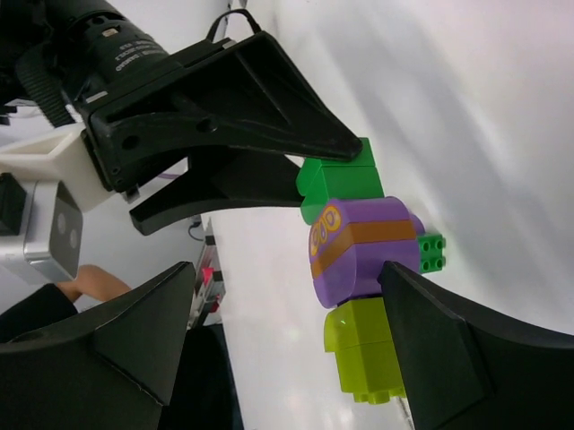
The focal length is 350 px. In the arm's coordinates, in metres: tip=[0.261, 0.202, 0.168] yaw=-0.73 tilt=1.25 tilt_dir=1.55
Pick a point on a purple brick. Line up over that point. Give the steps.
Purple brick: at (352, 277)
Going straight down, the gripper lands at: (337, 265)
Gap right in the image ~ 0.012 m
Gap up in the image ~ -0.003 m
Image right, in the arm's axes = (cos(yaw), sin(yaw)) = (cos(-0.73), sin(-0.73)) = (0.745, -0.667)
Image up, in the arm's axes = (-sin(yaw), cos(yaw)) = (0.667, 0.745)
Move = gap right * image right + gap up * image up = 0.012 * (0.745, -0.667) + (-0.003) * (0.667, 0.745) = (0.007, -0.010) m
Target = tip + move = (0.261, 0.202) + (0.007, -0.010) = (0.268, 0.192) m
Length of the move = sqrt(0.007**2 + (-0.010)**2) = 0.012 m
Already lined up (within 0.02 m)? 0.012 < 0.02, so yes
